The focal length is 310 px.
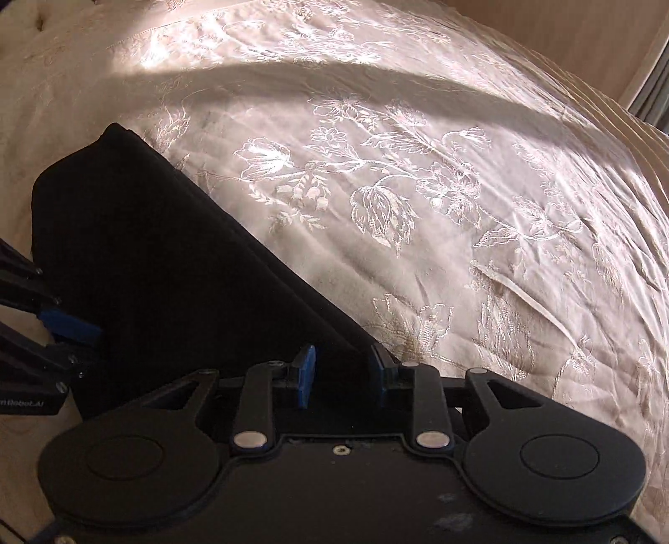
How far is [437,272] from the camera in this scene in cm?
20.5

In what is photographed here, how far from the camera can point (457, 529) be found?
0.110 ft

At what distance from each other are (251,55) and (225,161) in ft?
0.853

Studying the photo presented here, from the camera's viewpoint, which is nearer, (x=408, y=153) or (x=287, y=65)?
(x=408, y=153)

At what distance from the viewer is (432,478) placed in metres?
0.046

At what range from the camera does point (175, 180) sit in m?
0.201

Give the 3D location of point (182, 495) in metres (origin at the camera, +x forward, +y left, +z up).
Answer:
(0.037, 0.027, -0.037)

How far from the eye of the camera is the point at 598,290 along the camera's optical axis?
0.225m

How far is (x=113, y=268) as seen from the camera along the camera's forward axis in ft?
0.556

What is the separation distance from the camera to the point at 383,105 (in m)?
0.314

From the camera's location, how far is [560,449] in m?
0.045

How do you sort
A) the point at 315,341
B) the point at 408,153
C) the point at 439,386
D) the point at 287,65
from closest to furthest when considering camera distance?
the point at 439,386 → the point at 315,341 → the point at 408,153 → the point at 287,65

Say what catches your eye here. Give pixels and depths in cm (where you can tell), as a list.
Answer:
- pants (167, 273): 17.3 cm
- pale cream bedspread (417, 200): 23.9 cm
- tan wall (565, 37)

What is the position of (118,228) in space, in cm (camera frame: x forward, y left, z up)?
(18.3, 16.5, 3.4)

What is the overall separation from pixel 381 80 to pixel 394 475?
0.425 m

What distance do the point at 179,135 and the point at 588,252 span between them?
422 mm

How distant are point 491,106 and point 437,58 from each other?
167mm

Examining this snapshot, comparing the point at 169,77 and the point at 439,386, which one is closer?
the point at 439,386
